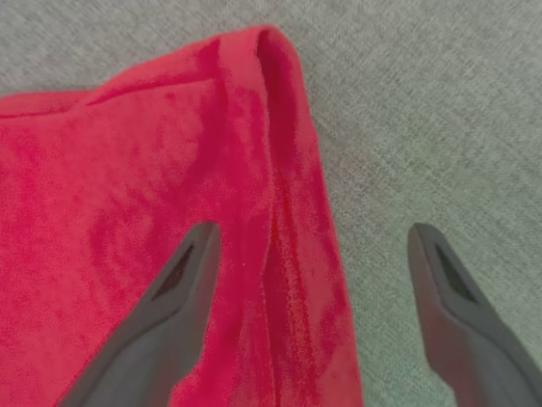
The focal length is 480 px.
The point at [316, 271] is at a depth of 122 mm.
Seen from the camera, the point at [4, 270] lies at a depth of 130 mm.
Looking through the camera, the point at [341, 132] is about 123 mm away.
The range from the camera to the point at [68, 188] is 131 mm.
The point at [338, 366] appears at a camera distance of 120 mm.
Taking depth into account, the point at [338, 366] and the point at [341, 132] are 60 mm apart.
